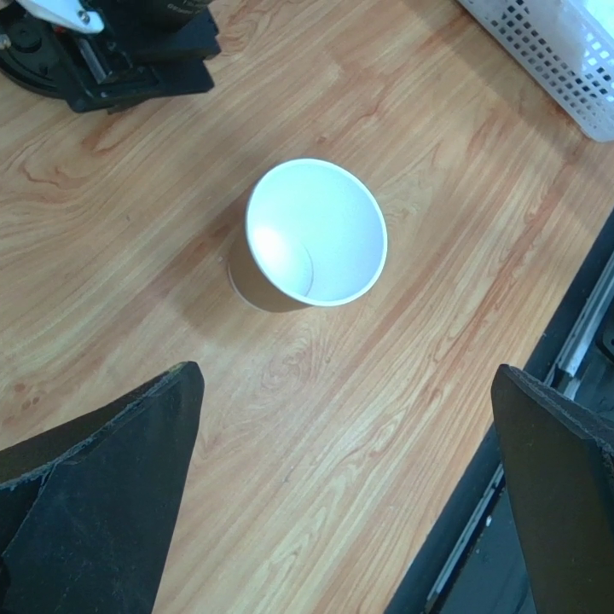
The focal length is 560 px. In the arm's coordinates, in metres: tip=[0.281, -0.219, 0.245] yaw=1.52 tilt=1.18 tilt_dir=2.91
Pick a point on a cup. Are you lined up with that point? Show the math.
Cup: pixel (309, 246)
Spot straight below the gripper: (197, 429)
Offset right in the picture ≈ 0.066 m
Offset up in the picture ≈ 0.132 m
Picture right, in the arm's axes = (cos(yaw), sin(yaw)) = (cos(1.52), sin(1.52)) = (0.051, 0.999)
Picture up, in the arm's axes = (-sin(yaw), cos(yaw)) = (-0.999, 0.051)
Move = offset right · picture right + offset up · picture up = 0.066 · (0.051, 0.999) + 0.132 · (-0.999, 0.051) = (-0.129, 0.073) m
Goal = tip + move = (0.281, -0.219) + (-0.129, 0.073) = (0.152, -0.146) m
Length of the move = √((-0.129)² + 0.073²) = 0.148 m
Lined up (within 0.02 m)? 0.148 ≥ 0.02, so no
